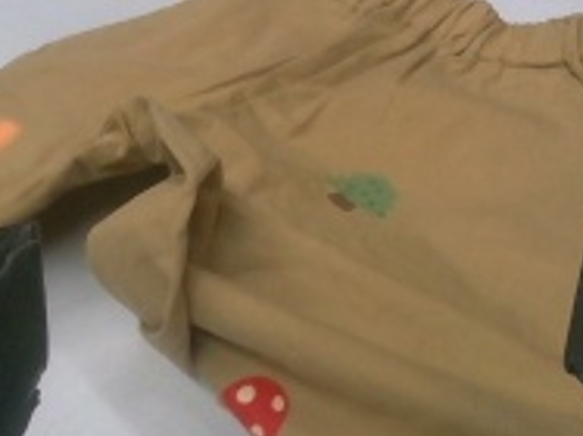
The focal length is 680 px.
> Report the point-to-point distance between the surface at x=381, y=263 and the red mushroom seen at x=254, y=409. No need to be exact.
82 millimetres
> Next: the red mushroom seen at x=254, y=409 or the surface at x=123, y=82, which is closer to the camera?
the red mushroom seen at x=254, y=409
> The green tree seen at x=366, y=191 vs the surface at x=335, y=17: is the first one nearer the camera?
yes
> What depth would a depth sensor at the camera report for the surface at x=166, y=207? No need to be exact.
189 millimetres
